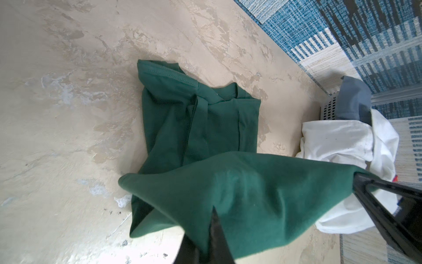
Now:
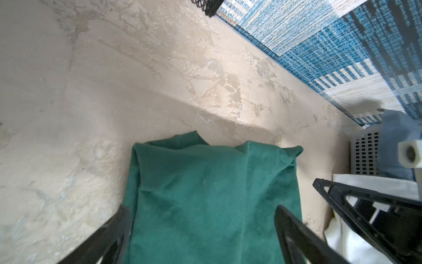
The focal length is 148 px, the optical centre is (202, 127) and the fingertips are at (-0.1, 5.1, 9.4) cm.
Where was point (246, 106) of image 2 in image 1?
[232, 46]
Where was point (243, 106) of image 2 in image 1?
[230, 45]
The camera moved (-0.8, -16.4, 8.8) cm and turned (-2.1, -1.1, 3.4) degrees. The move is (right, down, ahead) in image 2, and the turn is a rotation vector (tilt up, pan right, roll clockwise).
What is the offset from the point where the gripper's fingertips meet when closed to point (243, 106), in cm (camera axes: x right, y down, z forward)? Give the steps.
Same point in image 1: (230, 45)
Lens distortion: small, but non-square pixels can throw off triangulation
Depth ≈ 25.3 cm
Right of the camera ≈ 6.9 cm
Down from the camera ≈ -3.4 cm
Offset = (right, down, depth) - fingertips = (6.9, -3.4, 25.3) - (-0.1, 5.1, 9.4) = (7.0, -8.5, 15.9) cm
Would the fingertips close on that exact spot? no
